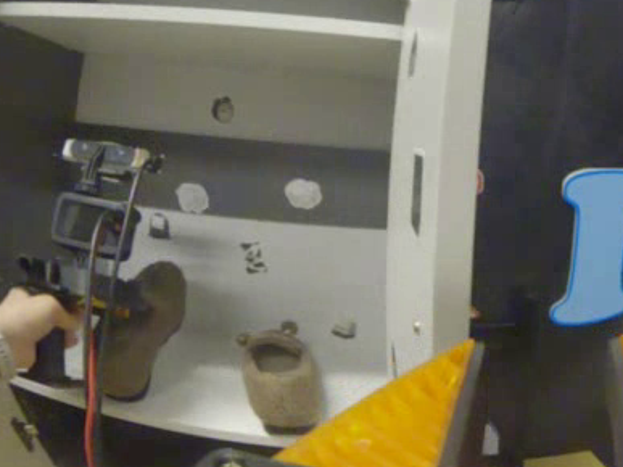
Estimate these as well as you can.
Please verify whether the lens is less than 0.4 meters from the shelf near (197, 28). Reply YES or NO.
NO
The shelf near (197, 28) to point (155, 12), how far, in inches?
1.9 inches
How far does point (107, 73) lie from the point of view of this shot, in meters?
0.741 meters
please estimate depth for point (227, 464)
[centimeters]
9.3 centimeters
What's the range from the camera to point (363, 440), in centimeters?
10.9 centimeters
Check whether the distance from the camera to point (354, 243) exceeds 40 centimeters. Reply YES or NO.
YES
